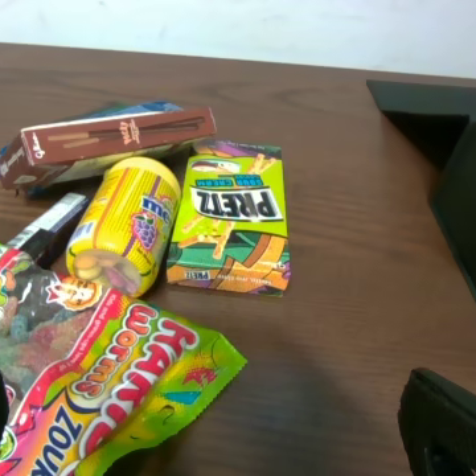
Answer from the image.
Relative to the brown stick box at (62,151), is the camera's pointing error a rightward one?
yes

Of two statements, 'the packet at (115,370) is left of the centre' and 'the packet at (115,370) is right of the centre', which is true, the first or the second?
the first

